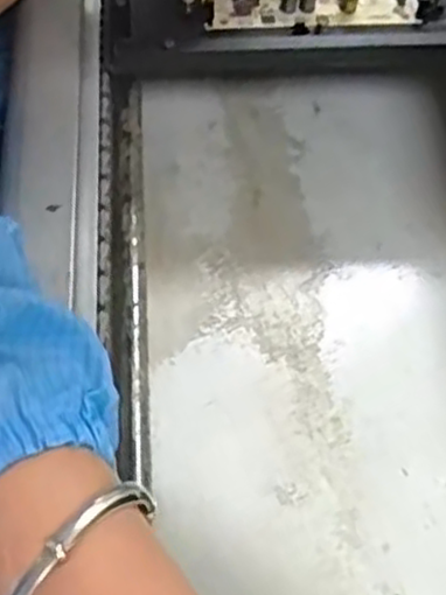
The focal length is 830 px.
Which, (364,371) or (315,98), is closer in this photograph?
(364,371)

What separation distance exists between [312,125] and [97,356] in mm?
326

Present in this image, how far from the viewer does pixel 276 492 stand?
447mm

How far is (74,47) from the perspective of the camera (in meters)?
0.444

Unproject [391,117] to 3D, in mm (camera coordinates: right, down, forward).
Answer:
(117, -126, 588)

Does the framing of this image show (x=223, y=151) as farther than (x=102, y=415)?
Yes

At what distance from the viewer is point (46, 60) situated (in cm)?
43.9

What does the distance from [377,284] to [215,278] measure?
3.94 inches

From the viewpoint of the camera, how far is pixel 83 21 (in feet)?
1.535

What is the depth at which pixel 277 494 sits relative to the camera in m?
0.447

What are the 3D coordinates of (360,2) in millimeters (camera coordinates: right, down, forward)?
(81, -175, 493)

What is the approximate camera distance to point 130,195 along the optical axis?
1.622ft

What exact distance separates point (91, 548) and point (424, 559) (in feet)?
0.777

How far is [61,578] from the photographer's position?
246mm

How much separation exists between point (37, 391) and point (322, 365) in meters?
0.238

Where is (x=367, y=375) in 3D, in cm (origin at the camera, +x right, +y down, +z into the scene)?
(8.2, 4.4, 48.6)

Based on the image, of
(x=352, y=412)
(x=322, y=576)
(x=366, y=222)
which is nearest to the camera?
(x=322, y=576)

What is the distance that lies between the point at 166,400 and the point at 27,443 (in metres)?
0.204

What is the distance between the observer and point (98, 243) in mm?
394

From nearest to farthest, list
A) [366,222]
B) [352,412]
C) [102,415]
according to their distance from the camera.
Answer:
[102,415]
[352,412]
[366,222]

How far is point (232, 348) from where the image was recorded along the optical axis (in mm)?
490

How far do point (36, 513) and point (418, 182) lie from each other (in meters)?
0.393
